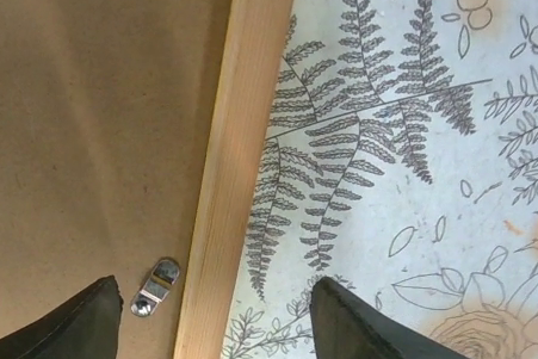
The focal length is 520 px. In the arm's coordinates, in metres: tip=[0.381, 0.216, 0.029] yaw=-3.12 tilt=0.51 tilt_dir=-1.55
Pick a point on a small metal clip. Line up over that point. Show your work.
Small metal clip: pixel (165, 273)
Where the gripper would land: (215, 260)
Offset right in the picture ~ -0.016 m
Offset up in the picture ~ -0.004 m
Picture right, in the arm's axes = (cos(yaw), sin(yaw)) = (cos(-3.12), sin(-3.12)) = (-1.000, -0.022)
Picture up, in the arm's axes = (-sin(yaw), cos(yaw)) = (0.022, -1.000)
Move = offset right * picture right + offset up * picture up = -0.016 * (-1.000, -0.022) + (-0.004) * (0.022, -1.000) = (0.016, 0.004) m
Target = tip + move = (0.381, 0.216) + (0.016, 0.004) = (0.397, 0.220) m
Length of the move = sqrt(0.016**2 + 0.004**2) = 0.016 m
Lined up already (within 0.02 m)? 0.016 < 0.02, so yes
